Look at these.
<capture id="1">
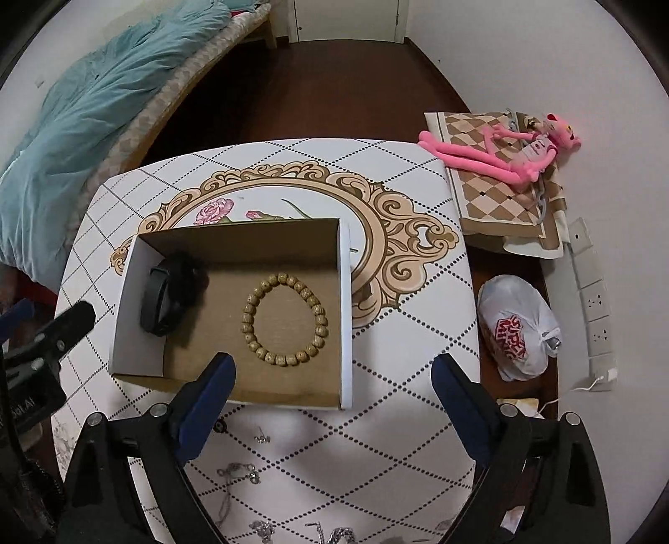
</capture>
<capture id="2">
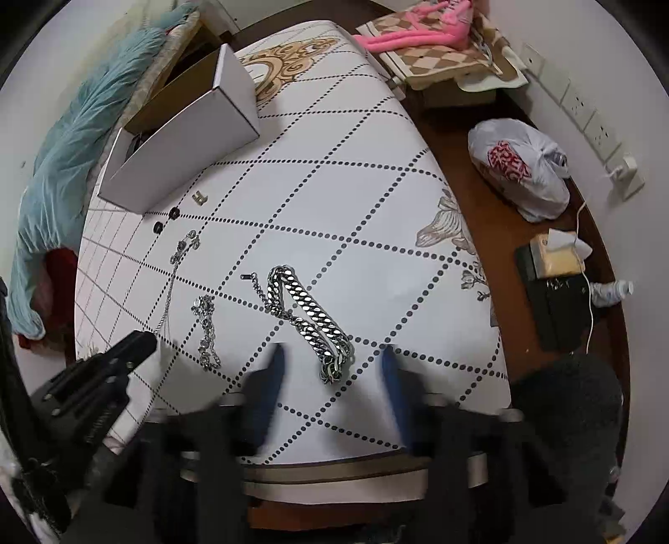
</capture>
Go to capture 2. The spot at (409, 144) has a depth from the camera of 6.3 in.
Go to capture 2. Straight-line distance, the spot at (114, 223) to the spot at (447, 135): 32.1 in.
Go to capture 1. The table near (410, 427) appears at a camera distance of 7.3 in.
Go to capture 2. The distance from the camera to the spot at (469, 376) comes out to 4.9 in.
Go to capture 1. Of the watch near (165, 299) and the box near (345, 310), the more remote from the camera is the watch.
